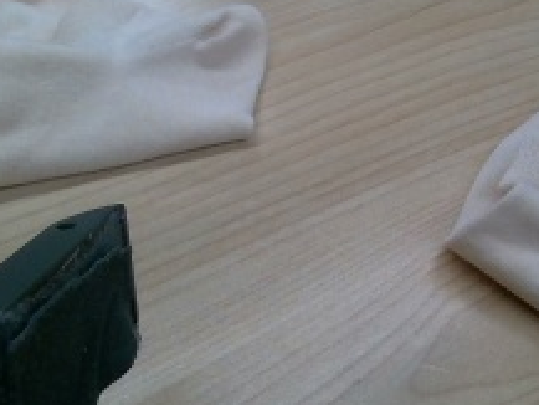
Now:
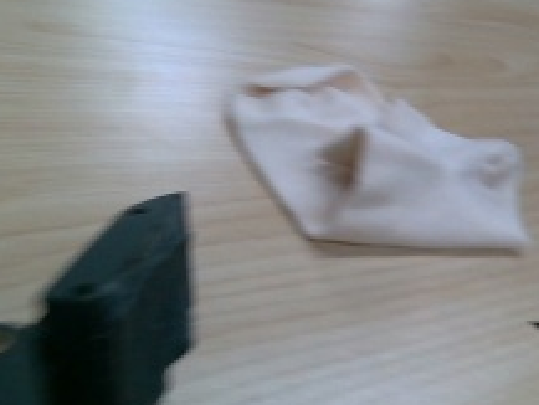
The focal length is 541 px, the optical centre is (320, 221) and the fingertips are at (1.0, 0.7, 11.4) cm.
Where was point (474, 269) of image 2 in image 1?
[178, 178]
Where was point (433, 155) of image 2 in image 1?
[98, 48]
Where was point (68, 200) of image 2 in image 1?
out of view
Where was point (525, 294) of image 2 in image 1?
[249, 192]
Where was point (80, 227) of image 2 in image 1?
out of view
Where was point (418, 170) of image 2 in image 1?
[59, 74]
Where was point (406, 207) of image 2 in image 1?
[47, 126]
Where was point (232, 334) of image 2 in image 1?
out of view
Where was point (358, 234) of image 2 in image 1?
out of view
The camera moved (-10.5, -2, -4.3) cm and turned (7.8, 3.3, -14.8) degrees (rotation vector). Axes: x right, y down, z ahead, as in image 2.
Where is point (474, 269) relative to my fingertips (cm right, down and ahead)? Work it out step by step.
In image 1: (178, 178)
Lens distortion: small
With the camera's turn undone = (178, 178) rotated by (-7.8, -3.3, 14.8) degrees = (152, 212)
Shift in x = 152 − 474 = -322 px
Pixels from centre = 152 − 320 = -168 px
Depth = (focal length × move right − pixels from centre × move ahead) / shift = (541 × (-10.5) − (-168) × (-4.3)) / (-322) = (-5680.5 − 722.4) / (-322) = -6402.9 / (-322) = 19.9 cm
Right of the camera = (x − centre x) × depth / focal length = (474 − 320) × 19.9 / 541 = 5.7 cm
Down from the camera = (y − centre y) × depth / focal length = (269 − 221) × 19.9 / 541 = 1.8 cm
From the fingertips = (right, down, depth) − fingertips = (5.7, 1.8, 19.9) − (1.0, 0.7, 11.4) = (4.7, 1.1, 8.5) cm
Between the fingers? no
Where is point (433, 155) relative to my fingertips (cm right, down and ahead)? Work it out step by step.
In image 1: (98, 48)
Lens distortion: small
With the camera's turn undone = (98, 48) rotated by (-7.8, -3.3, 14.8) degrees = (113, 69)
Shift in x = 113 − 433 = -320 px
Pixels from centre = 113 − 320 = -207 px
Depth = (focal length × move right − pixels from centre × move ahead) / shift = (541 × (-10.5) − (-207) × (-4.3)) / (-320) = (-5680.5 − 890.1) / (-320) = -6570.6 / (-320) = 20.5 cm
Right of the camera = (x − centre x) × depth / focal length = (433 − 320) × 20.5 / 541 = 4.3 cm
Down from the camera = (y − centre y) × depth / focal length = (155 − 221) × 20.5 / 541 = -2.5 cm
From the fingertips = (right, down, depth) − fingertips = (4.3, -2.5, 20.5) − (1.0, 0.7, 11.4) = (3.3, -3.2, 9.1) cm
Between the fingers? no
